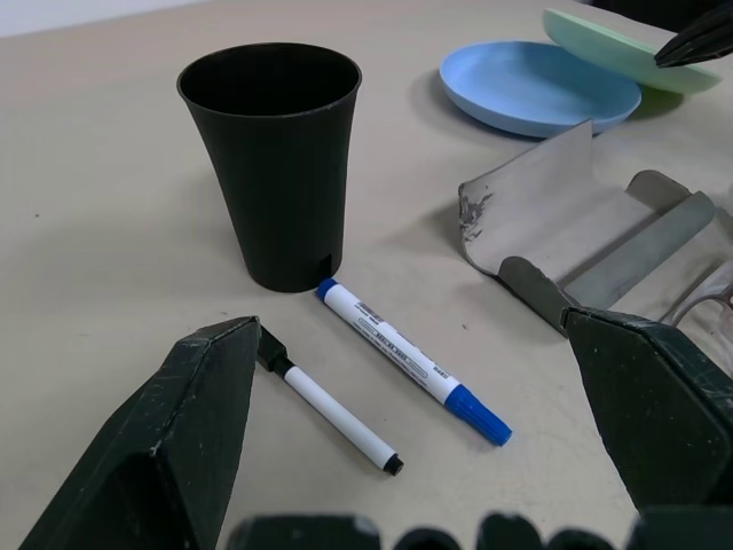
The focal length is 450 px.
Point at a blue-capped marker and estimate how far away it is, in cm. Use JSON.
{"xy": [352, 309], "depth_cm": 23.5}
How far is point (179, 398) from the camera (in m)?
0.066
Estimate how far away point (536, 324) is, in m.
0.247
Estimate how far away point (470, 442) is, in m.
0.201
